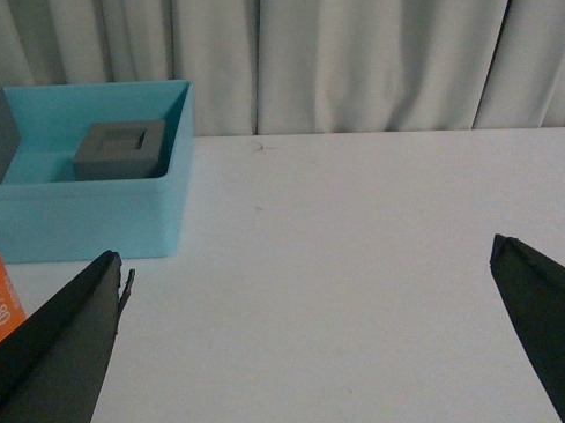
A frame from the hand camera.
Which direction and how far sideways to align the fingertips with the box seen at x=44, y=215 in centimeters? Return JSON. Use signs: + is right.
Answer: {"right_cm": -20.5}
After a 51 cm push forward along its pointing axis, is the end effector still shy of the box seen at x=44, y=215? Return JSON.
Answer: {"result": false}
